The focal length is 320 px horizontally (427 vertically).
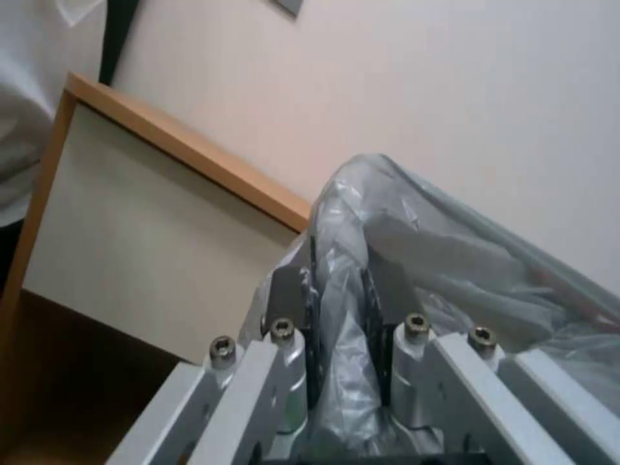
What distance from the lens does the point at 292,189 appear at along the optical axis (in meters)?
0.66

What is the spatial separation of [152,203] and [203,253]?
2.48 inches

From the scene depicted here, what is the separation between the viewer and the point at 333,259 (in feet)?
0.41

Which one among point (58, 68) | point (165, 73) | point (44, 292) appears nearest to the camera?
point (44, 292)

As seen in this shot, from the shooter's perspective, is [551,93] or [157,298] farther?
[551,93]

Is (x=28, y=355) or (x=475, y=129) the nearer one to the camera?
(x=28, y=355)

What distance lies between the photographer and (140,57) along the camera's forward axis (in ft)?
1.87

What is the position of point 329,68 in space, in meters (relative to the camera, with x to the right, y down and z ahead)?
(0.038, -0.254, 0.633)

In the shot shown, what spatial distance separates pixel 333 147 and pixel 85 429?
57.0cm

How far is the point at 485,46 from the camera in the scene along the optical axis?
2.098 feet

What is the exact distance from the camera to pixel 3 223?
0.34 m

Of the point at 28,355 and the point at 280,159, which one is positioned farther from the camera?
the point at 280,159

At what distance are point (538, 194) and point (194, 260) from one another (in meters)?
0.73

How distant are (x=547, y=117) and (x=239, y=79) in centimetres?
64.9

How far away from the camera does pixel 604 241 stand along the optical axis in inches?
28.77

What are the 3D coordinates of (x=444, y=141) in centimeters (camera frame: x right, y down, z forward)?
(28.3, -15.1, 66.4)

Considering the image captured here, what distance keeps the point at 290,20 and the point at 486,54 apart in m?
0.41

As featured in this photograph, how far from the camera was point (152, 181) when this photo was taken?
31.2 centimetres

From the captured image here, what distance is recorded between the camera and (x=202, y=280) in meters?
0.34

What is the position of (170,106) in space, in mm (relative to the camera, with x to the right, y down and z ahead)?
(-267, -187, 595)

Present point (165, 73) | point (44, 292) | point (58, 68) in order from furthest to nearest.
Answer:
point (165, 73) > point (58, 68) > point (44, 292)

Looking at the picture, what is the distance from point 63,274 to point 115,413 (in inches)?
12.03

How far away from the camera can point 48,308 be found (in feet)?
1.20
